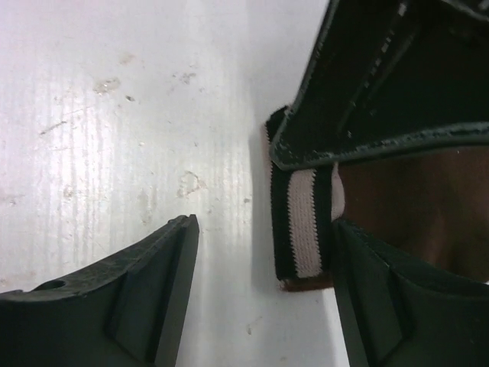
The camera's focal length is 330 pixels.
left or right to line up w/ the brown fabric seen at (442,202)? right
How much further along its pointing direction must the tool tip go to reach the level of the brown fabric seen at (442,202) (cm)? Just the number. 2.5
